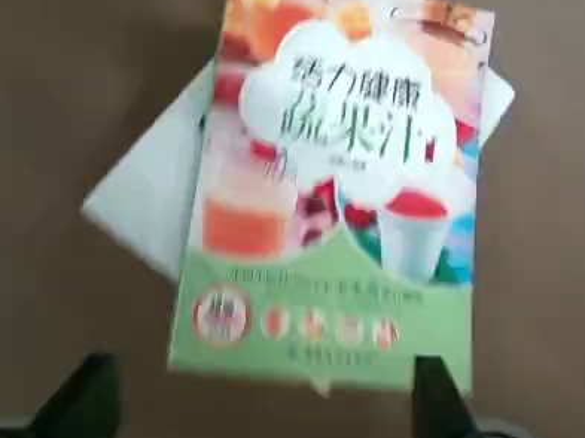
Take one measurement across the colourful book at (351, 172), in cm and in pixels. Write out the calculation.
Physical size ≈ 17.5 cm
Edge pixels: (202, 159), (474, 183)
Size in pixels = √((474 − 202)² + (183 − 159)²) = 273 px
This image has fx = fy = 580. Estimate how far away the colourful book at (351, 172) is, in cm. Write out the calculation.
Distance from the camera = focal length × physical size / size in pixels = 580 × 17.5 / 273 = 37.2 cm
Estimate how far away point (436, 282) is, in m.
0.355
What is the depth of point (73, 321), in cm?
33.9
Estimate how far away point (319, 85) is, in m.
0.359
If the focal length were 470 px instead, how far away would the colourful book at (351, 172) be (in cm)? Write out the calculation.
Distance from the camera = focal length × physical size / size in pixels = 470 × 17.5 / 273 = 30.1 cm
